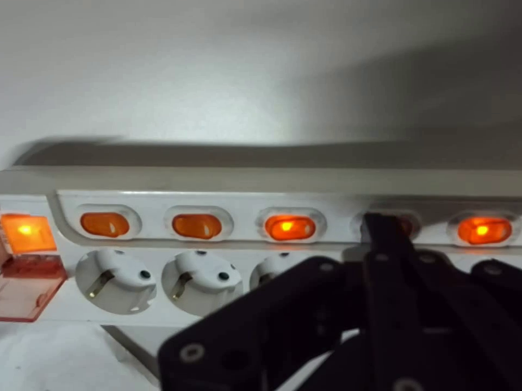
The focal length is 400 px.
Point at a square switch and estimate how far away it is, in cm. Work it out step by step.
Position in the image: (27, 233)
Edge pixels: (4, 234), (50, 230)
Size in pixels = sqrt((50 - 4)**2 + (234 - 230)**2) = 46 px
True size ~ 2.2 cm
Distance = focal length * true size / size in pixels = 400 * 2.2 / 46 = 19.1 cm
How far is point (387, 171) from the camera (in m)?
0.19
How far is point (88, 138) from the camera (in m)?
0.20
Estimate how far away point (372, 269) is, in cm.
12.0
